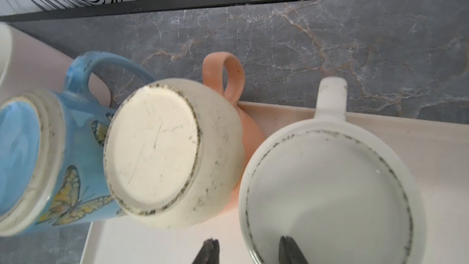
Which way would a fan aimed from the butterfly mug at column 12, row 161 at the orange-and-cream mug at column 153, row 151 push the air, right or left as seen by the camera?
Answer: right
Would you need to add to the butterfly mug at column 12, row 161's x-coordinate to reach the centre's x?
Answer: yes
